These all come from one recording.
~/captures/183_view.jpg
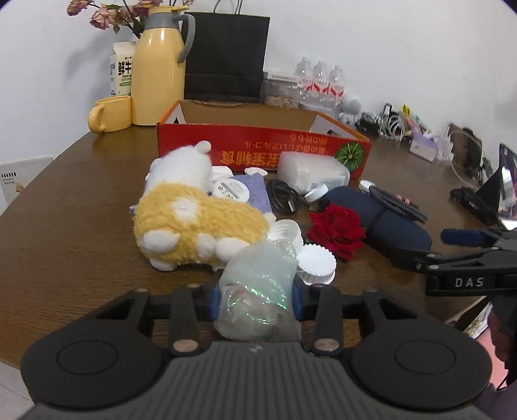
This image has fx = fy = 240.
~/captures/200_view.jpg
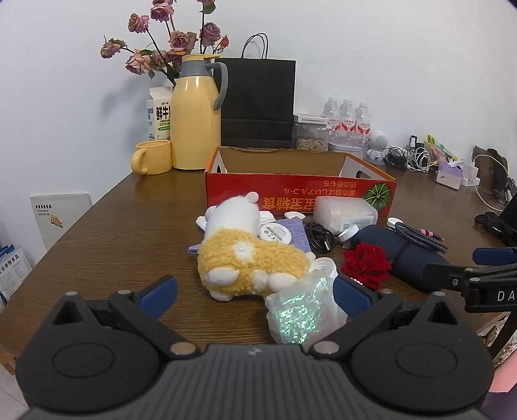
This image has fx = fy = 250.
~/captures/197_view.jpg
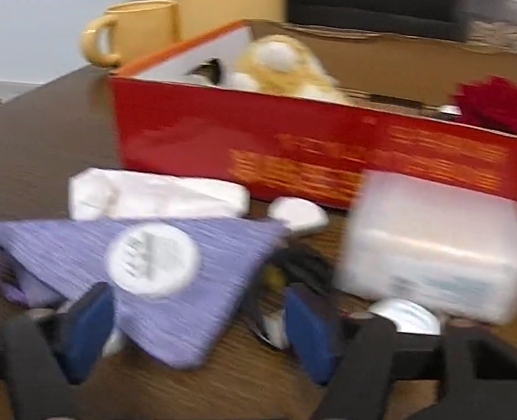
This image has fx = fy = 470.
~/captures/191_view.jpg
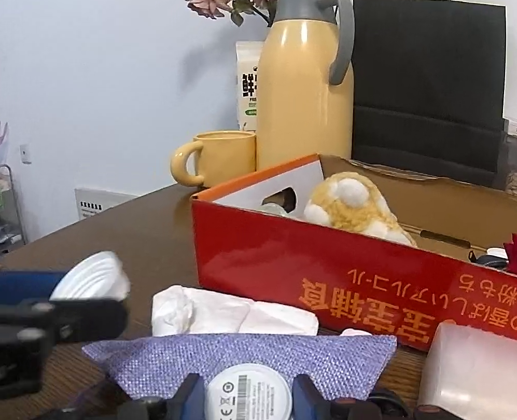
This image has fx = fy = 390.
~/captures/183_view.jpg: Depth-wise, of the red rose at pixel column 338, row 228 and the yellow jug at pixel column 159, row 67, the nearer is the red rose.
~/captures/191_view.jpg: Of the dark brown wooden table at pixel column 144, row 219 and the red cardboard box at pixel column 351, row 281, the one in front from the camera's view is the red cardboard box.
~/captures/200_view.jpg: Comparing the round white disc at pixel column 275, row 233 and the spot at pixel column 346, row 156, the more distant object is the spot at pixel column 346, row 156.
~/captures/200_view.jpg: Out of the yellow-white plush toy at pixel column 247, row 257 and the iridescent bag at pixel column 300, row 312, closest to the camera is the iridescent bag.
